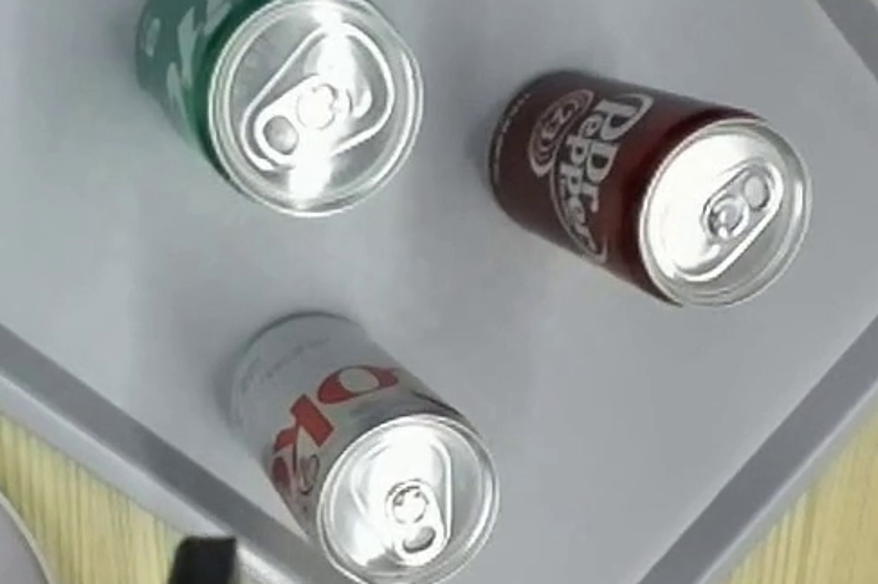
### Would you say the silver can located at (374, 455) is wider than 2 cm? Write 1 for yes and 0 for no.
1

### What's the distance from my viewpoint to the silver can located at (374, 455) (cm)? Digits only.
36.3

